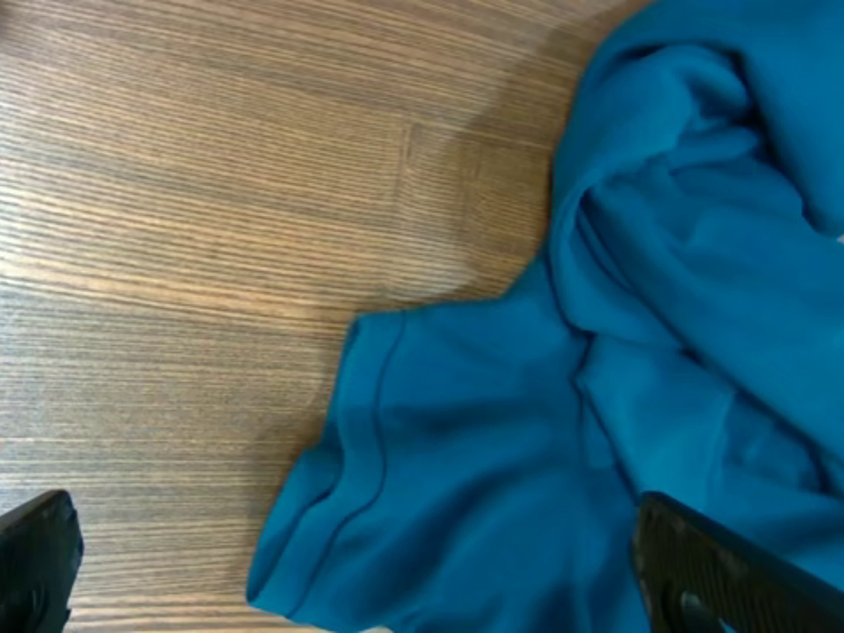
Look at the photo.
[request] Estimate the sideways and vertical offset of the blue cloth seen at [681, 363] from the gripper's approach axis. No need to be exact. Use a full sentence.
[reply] Move the gripper 16 cm to the right and 7 cm down.
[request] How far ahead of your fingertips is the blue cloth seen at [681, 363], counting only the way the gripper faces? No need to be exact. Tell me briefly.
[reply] Something like 17 cm.
